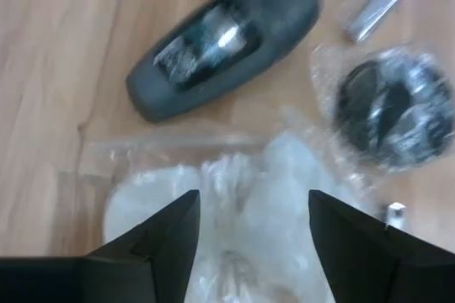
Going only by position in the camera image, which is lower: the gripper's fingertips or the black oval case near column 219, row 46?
the gripper's fingertips
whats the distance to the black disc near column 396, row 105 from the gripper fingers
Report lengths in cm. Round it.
13 cm
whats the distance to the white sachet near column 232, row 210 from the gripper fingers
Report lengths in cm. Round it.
3 cm
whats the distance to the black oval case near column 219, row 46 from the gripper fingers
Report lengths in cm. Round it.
8 cm
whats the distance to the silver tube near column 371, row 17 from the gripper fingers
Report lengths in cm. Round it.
18 cm
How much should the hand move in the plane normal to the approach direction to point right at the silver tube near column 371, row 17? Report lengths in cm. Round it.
right 9 cm and up 8 cm
